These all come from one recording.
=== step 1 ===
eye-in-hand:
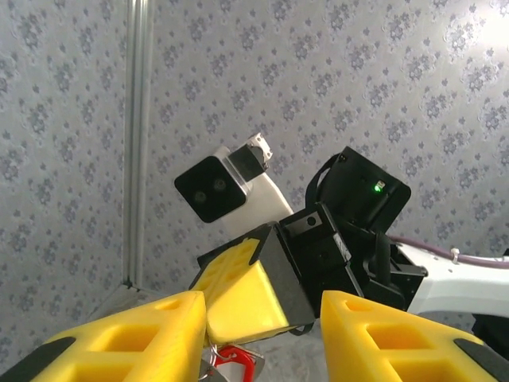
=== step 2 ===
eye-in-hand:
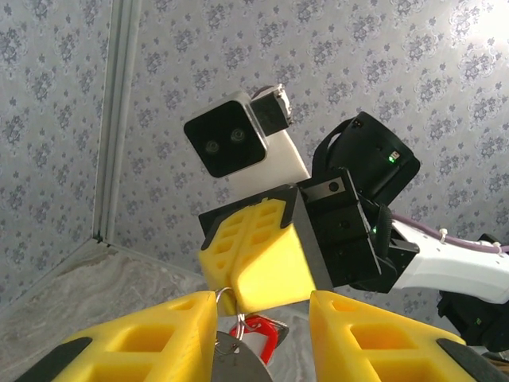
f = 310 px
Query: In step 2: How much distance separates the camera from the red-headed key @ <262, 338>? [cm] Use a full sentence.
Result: The distance from the camera to the red-headed key @ <262, 338> is 13.5 cm.
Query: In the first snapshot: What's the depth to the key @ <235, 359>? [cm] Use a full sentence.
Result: The key @ <235, 359> has a depth from the camera of 14.4 cm.
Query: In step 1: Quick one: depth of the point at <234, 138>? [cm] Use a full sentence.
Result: The depth at the point at <234, 138> is 73.6 cm.
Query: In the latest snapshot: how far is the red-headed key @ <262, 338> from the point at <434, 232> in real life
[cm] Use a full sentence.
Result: Between the point at <434, 232> and the red-headed key @ <262, 338>, the distance is 28.5 cm.
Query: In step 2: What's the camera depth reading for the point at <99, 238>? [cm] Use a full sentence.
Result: The picture puts the point at <99, 238> at a depth of 88.7 cm.
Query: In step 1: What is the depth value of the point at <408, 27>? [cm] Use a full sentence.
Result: In camera coordinates, the point at <408, 27> has a depth of 59.4 cm.
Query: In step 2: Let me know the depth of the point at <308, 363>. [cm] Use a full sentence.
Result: The distance from the camera to the point at <308, 363> comes out to 70.6 cm.
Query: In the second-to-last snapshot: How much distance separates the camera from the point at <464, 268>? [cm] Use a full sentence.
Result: The point at <464, 268> has a depth from the camera of 32.7 cm.
